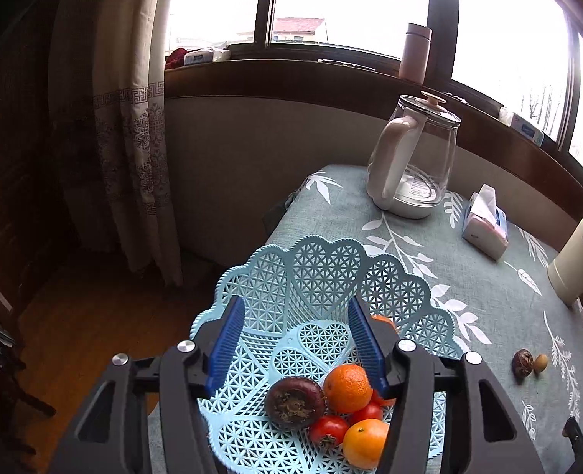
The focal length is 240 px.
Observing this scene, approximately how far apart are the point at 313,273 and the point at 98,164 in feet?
3.51

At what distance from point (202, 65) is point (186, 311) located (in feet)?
3.17

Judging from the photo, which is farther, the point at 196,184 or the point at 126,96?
the point at 196,184

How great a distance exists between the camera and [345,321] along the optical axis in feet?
0.70

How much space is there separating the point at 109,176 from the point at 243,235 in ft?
1.97

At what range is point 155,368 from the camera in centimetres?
6.6

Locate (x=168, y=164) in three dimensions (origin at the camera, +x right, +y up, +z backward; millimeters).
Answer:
(-481, 287, -805)

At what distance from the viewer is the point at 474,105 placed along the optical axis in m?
0.45

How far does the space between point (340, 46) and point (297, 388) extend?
0.78 meters

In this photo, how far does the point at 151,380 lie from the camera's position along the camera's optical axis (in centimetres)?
6.1

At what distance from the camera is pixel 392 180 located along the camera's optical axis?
0.33m

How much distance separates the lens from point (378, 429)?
102mm

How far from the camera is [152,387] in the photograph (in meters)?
0.06

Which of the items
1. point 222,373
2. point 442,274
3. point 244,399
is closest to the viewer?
point 222,373

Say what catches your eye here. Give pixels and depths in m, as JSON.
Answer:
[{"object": "blue lattice basket", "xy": [328, 266], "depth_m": 0.215}, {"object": "dark mangosteen", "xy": [295, 401], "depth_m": 0.129}]

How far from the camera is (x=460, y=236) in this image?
0.34m

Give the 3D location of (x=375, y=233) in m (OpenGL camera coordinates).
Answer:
(0.117, 0.005, -0.317)

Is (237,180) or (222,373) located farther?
(237,180)
